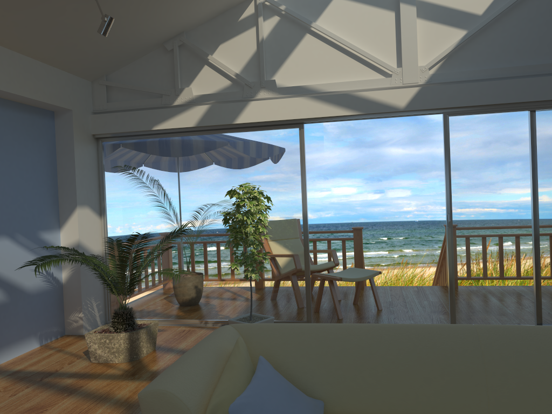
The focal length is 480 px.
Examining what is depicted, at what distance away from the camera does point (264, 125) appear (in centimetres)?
467

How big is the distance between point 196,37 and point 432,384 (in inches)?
157

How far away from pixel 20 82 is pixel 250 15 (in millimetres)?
2167

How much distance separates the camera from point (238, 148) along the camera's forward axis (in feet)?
15.6

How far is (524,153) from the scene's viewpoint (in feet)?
13.7

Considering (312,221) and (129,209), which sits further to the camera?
(312,221)

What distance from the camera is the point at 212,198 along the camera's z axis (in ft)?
15.8

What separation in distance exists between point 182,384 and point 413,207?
31.9 ft

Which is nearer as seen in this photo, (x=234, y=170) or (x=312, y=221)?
(x=234, y=170)

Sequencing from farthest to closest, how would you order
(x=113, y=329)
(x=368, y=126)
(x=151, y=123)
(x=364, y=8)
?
(x=368, y=126), (x=151, y=123), (x=364, y=8), (x=113, y=329)

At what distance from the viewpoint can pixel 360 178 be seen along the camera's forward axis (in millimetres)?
10944

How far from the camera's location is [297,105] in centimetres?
450

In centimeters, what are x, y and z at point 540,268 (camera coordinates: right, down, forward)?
(231, 53, 418)

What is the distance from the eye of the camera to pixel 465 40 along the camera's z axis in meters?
4.26

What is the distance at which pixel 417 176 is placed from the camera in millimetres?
10693

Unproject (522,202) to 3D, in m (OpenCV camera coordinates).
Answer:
(2.16, -0.04, 4.20)

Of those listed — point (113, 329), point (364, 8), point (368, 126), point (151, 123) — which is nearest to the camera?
point (113, 329)

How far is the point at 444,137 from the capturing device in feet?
14.1

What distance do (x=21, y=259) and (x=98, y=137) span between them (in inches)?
58.0

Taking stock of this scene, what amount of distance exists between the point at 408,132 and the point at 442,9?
259 inches

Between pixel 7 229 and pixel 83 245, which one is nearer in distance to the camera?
pixel 7 229

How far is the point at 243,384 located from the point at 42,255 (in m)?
3.35

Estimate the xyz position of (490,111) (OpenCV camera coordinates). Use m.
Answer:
(1.89, -0.84, 4.22)
